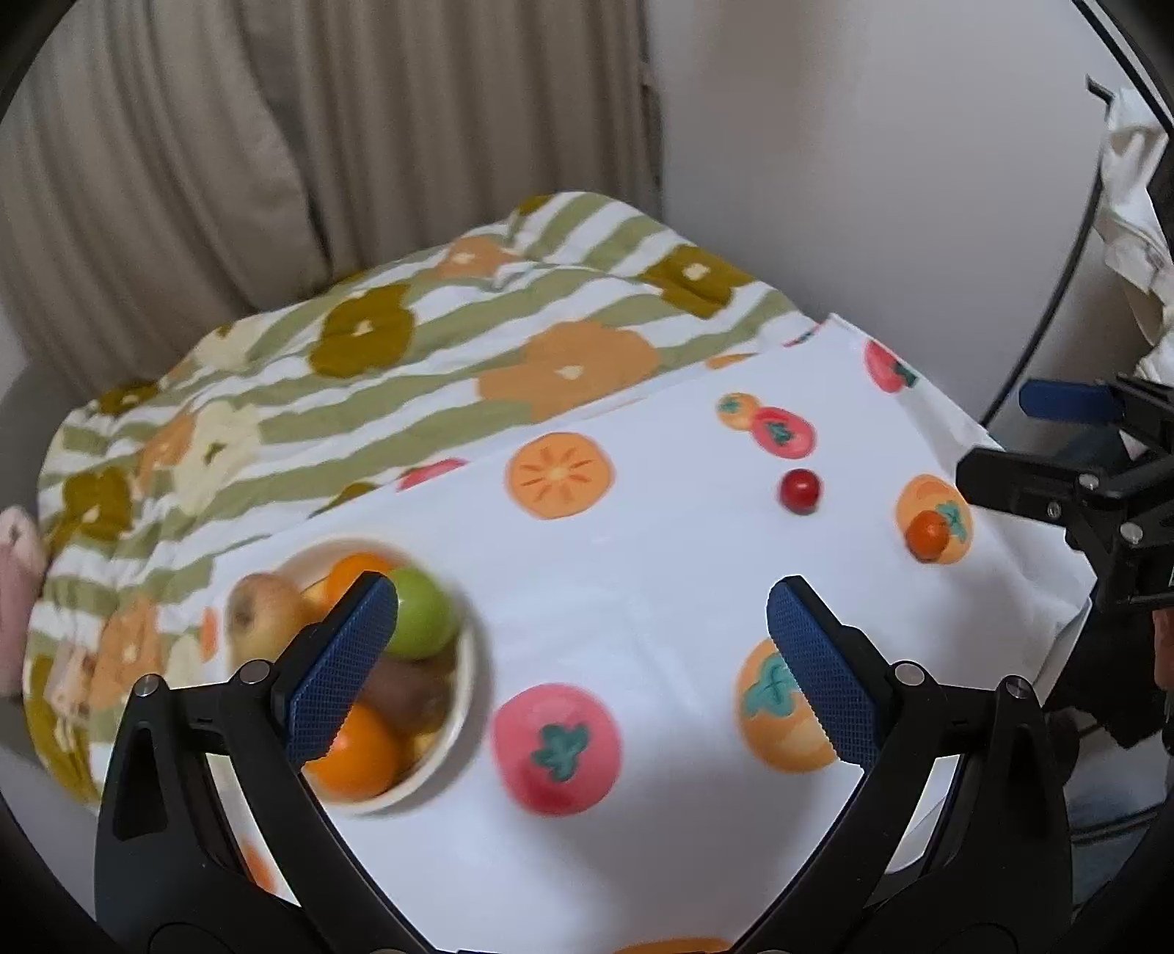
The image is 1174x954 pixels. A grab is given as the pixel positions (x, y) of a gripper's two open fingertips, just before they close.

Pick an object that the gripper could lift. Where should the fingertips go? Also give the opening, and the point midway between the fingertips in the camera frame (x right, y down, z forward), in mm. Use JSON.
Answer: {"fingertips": [[768, 480], [826, 509]], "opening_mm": 51, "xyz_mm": [163, 35, 317]}

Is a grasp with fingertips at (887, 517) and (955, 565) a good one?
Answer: Yes

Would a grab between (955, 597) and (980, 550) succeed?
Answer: No

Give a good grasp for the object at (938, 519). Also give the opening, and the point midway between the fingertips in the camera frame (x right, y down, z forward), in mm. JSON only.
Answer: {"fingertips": [[900, 516], [944, 567]], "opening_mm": 58, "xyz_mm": [262, 71, 272]}

